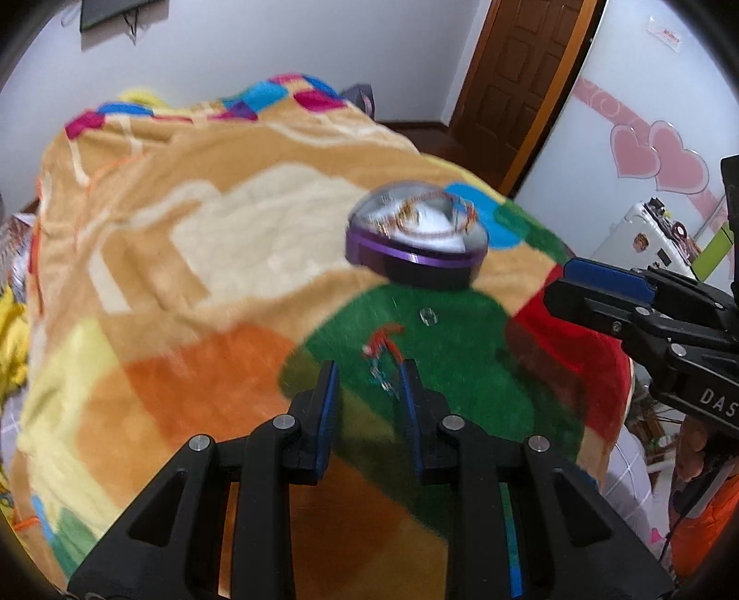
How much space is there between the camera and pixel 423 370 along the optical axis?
15.6 cm

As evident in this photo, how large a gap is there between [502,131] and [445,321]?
1.93 meters

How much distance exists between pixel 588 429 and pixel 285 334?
0.22m

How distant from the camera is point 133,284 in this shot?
149mm

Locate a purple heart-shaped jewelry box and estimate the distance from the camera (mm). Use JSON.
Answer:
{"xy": [414, 248], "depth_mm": 174}

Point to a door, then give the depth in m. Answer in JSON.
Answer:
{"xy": [522, 87], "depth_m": 1.218}

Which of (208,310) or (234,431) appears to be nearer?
(234,431)

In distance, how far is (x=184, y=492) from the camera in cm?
4.5

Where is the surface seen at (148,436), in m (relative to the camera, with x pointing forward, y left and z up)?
(0.082, 0.094, -0.059)

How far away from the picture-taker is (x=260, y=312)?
6.37 inches

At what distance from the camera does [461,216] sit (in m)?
0.21

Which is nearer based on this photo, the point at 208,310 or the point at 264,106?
the point at 208,310

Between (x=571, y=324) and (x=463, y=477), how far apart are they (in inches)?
7.93

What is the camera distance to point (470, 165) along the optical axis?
1.67 m

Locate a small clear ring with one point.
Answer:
[429, 316]

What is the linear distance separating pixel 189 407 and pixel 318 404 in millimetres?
71

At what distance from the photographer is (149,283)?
0.16 meters

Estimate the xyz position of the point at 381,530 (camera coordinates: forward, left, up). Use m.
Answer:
(0.093, -0.005, -0.102)

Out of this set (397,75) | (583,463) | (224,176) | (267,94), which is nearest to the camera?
(583,463)

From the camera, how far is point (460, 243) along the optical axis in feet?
0.60
